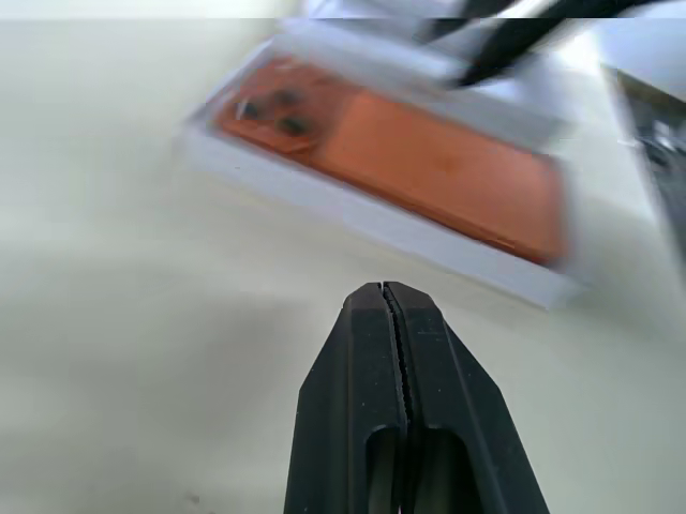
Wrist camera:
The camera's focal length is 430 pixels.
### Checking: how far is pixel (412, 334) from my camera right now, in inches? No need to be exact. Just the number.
3

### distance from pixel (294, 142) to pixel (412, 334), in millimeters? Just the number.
132

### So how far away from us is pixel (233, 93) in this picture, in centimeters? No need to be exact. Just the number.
19

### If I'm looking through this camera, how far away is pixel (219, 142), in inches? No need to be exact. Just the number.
7

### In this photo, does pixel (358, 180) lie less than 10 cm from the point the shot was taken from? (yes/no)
No

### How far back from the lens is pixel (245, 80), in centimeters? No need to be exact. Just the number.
20

